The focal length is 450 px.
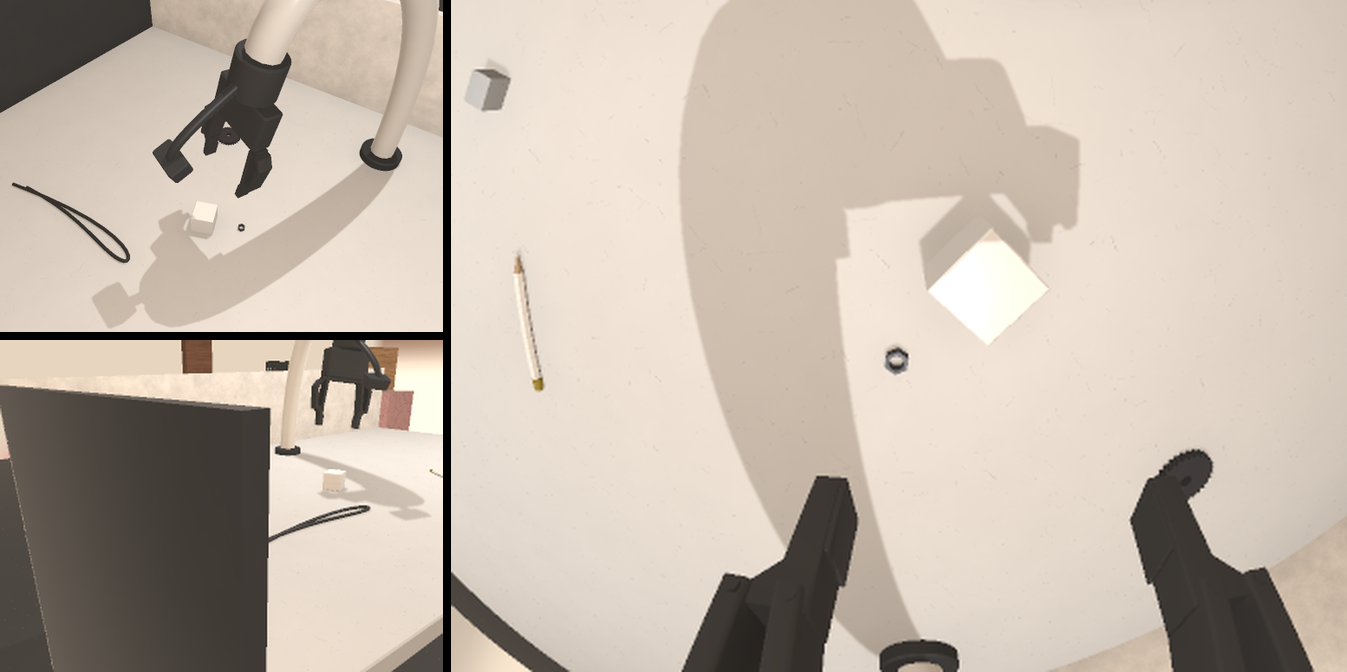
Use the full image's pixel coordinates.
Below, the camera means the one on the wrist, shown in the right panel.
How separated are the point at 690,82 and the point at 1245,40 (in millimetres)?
321

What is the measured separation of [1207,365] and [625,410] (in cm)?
41.8

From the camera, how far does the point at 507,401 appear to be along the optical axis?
0.284 meters

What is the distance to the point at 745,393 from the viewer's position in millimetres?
276

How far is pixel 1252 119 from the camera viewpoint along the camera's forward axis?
0.195 meters

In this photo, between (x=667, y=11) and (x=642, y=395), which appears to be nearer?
(x=667, y=11)

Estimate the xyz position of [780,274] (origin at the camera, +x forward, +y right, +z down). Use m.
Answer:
(0.244, -0.066, -0.034)

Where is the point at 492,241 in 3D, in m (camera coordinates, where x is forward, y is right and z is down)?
(0.230, -0.296, -0.069)

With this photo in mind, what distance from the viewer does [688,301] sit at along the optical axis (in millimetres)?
250

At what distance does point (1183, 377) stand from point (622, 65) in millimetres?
407

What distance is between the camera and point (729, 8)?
183 millimetres

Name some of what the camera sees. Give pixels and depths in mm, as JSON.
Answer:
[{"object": "pencil", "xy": [527, 325], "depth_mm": 249}, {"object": "cube", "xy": [983, 280], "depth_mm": 202}, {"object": "gear", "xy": [1188, 471], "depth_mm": 298}, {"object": "nut", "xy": [896, 354], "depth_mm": 257}]

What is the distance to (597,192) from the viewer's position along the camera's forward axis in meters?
0.222

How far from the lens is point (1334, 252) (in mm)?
225

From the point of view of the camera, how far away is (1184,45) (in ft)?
0.596

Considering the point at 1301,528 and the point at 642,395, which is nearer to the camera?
the point at 642,395

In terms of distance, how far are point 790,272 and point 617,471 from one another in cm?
23.0
